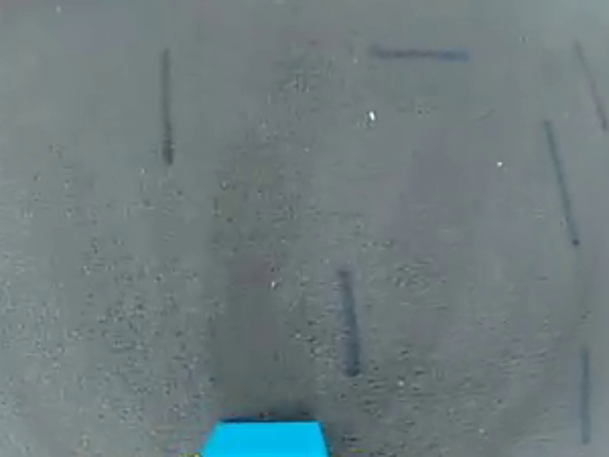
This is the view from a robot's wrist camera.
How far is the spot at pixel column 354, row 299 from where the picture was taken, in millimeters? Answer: 122 millimeters
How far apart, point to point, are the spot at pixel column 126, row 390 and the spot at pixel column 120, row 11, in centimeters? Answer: 13.7 centimeters
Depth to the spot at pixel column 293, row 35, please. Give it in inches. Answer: 5.4 inches
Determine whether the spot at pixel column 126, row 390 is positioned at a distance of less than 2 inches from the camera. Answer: nope
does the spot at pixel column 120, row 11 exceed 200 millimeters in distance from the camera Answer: nope
